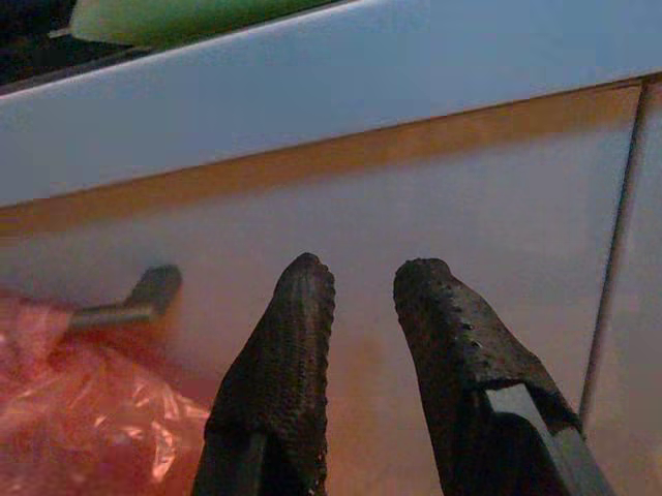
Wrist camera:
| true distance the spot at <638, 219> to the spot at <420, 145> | 10.0 centimeters |
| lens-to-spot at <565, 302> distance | 20.3 centimeters |
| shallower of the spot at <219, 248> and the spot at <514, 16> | the spot at <514, 16> |
